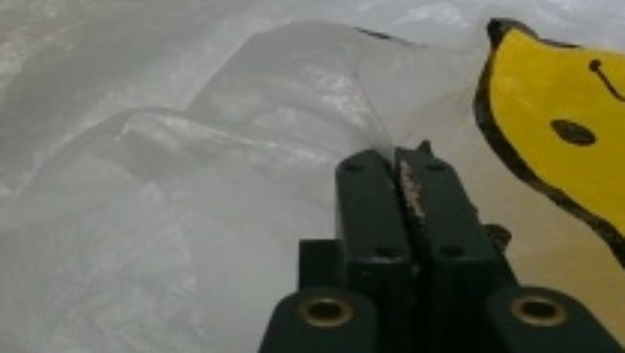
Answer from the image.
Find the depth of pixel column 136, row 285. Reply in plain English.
Pixel column 136, row 285 lies at roughly 0.180 m from the camera.
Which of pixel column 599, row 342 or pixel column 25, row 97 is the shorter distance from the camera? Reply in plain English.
Looking at pixel column 599, row 342 and pixel column 25, row 97, what sits nearer the lens is pixel column 599, row 342.
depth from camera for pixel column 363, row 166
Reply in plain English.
The distance from the camera to pixel column 363, row 166 is 0.109 m.
